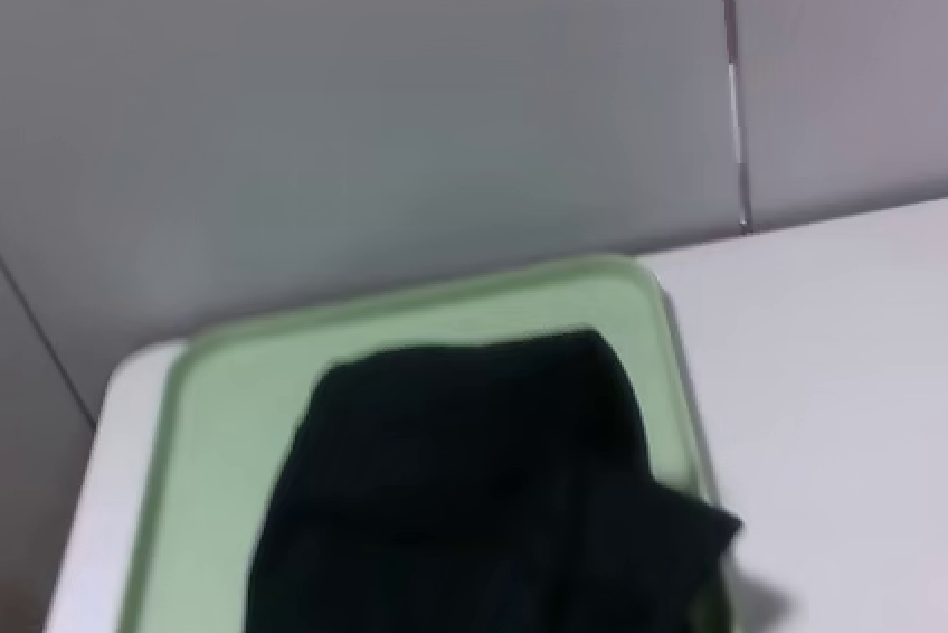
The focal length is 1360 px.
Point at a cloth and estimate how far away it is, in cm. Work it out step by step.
Location: (477, 569)
Edge pixels: (249, 595), (725, 548)
Size in pixels = sqrt((725 - 249)^2 + (595 - 548)^2) = 478 px
Real size ≈ 18.4 cm
Distance from the camera = focal length * real size / size in pixels = 1360 * 18.4 / 478 = 52.4 cm
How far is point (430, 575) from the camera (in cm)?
51.8
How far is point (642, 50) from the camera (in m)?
0.651
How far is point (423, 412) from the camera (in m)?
0.568
